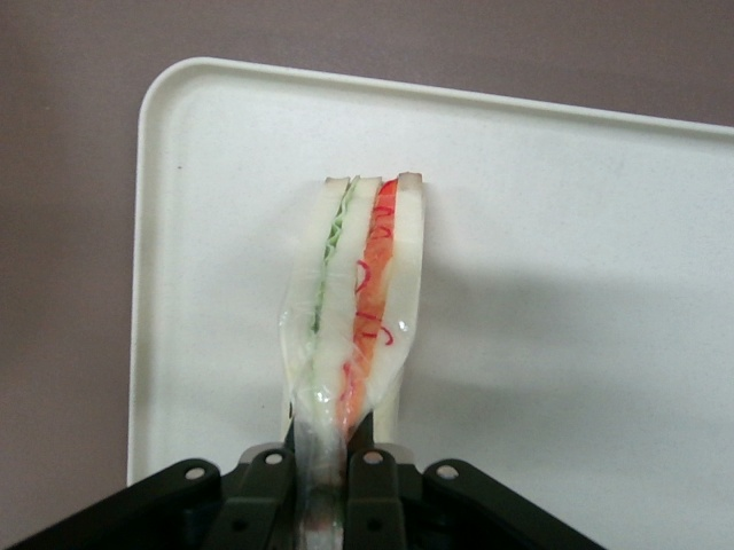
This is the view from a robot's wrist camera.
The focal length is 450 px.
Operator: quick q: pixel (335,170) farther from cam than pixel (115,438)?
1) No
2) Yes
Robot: 1) No
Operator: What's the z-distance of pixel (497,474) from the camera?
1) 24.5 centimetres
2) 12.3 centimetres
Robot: 1) 24.5 centimetres
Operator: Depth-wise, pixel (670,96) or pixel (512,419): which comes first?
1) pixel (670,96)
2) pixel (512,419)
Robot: 1) pixel (670,96)
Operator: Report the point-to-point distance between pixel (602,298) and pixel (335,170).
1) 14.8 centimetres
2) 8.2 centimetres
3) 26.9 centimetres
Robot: 1) 14.8 centimetres
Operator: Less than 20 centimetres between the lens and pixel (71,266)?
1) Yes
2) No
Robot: 2) No
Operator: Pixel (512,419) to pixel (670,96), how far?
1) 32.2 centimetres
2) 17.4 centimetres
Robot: 2) 17.4 centimetres
